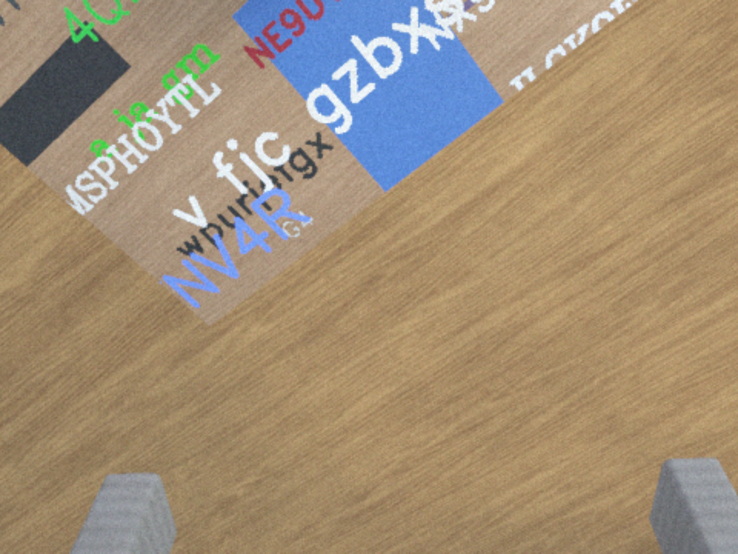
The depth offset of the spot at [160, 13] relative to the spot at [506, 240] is -61 millimetres.
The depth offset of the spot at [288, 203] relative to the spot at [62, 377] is -63 millimetres.
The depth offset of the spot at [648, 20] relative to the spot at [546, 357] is -105 millimetres.
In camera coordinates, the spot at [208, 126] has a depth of 367 millimetres.
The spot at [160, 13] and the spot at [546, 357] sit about 306 millimetres from each other.
